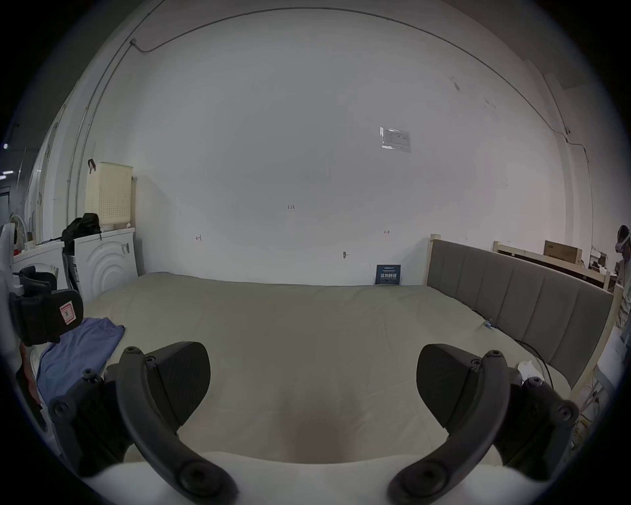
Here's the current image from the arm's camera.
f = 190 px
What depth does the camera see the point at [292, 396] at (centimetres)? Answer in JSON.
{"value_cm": 34.1}

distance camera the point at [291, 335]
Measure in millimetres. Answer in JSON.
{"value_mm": 586}

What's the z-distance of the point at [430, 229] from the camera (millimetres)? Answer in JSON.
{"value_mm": 1127}

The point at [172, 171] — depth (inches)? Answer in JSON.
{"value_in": 39.0}

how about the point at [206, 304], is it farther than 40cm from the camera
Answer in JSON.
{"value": true}

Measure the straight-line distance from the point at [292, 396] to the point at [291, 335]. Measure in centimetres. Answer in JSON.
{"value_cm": 25.1}

